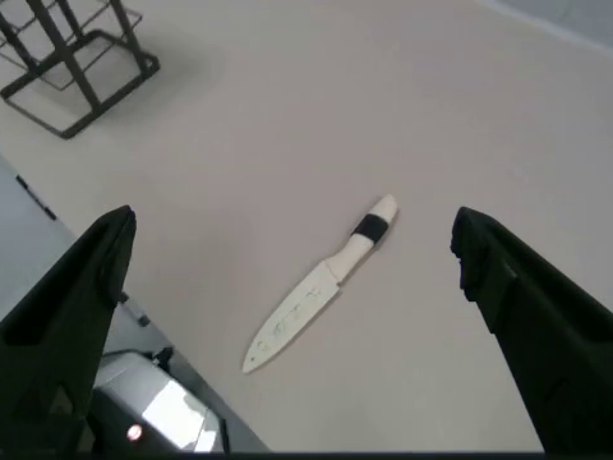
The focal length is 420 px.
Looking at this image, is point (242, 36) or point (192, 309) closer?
point (192, 309)

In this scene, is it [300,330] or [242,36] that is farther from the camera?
[242,36]

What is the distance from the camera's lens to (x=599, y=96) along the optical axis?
0.435 meters

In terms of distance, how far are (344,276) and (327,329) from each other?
4.3 centimetres

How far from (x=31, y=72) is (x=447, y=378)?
1.798 feet

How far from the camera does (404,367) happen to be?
0.314 metres

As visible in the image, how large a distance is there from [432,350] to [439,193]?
0.457 feet

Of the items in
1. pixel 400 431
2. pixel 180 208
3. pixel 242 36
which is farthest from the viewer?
pixel 242 36

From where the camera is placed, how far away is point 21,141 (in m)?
0.422

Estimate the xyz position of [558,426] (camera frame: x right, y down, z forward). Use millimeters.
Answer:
(48, 38, 85)

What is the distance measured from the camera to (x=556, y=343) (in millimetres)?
85

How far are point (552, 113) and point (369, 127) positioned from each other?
176mm

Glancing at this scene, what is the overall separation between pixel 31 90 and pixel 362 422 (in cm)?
50.2

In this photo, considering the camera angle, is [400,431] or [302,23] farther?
[302,23]

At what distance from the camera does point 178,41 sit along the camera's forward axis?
1.560 ft

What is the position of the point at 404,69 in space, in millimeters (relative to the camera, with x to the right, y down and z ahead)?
(102, -170, 452)

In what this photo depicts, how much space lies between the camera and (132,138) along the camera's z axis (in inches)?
16.20

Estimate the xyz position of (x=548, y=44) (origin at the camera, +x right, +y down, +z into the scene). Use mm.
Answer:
(257, -199, 467)

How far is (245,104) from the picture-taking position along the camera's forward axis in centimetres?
42.8

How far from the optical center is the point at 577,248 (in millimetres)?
361

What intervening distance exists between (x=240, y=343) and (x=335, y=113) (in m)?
0.243

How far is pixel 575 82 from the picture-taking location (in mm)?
443

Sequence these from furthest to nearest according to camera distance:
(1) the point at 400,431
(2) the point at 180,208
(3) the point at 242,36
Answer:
1. (3) the point at 242,36
2. (2) the point at 180,208
3. (1) the point at 400,431
